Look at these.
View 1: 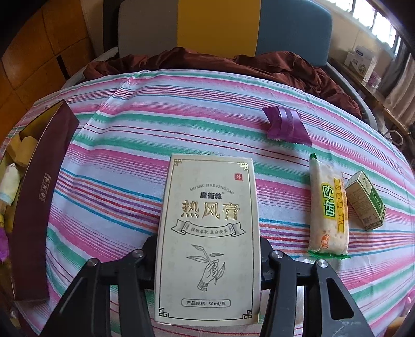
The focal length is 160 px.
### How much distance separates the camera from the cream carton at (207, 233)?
8 centimetres

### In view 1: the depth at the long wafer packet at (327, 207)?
11 centimetres

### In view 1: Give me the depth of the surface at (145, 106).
19 centimetres

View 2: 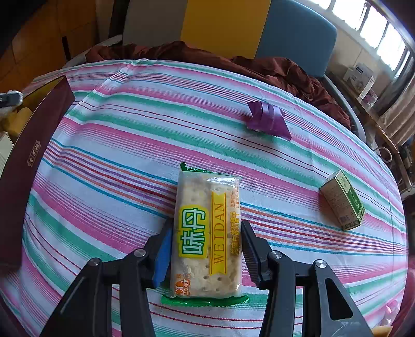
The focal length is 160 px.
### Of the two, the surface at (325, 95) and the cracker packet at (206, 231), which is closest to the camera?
The cracker packet at (206, 231)

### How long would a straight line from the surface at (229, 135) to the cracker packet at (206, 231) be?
11 centimetres

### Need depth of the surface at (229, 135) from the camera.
17 centimetres

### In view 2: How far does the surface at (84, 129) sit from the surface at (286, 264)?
24 centimetres

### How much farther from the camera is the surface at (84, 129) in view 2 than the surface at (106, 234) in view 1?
3 centimetres

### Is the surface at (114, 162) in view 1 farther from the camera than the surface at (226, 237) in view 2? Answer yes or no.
Yes

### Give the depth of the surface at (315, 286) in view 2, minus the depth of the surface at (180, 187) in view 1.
-4 centimetres

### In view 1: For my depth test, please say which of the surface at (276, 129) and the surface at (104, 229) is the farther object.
The surface at (276, 129)

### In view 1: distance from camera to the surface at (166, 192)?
9 centimetres

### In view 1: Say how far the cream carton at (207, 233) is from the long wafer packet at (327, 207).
11 centimetres

